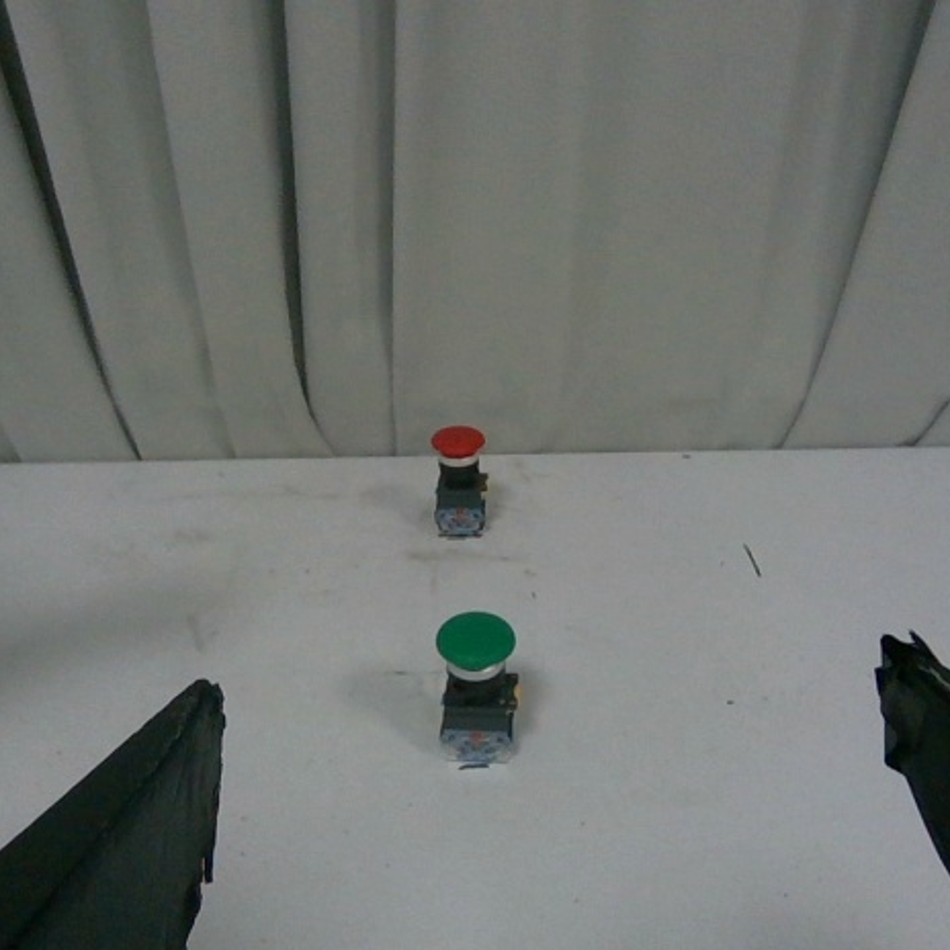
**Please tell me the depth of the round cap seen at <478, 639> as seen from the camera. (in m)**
Roughly 0.396 meters

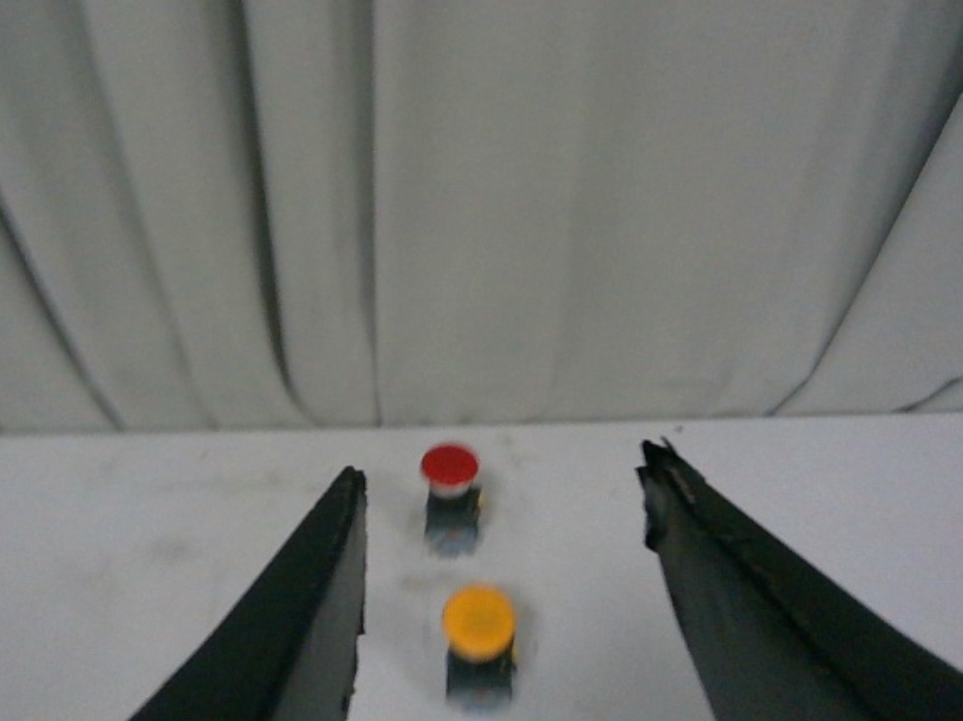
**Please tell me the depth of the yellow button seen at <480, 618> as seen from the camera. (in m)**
Roughly 0.346 meters

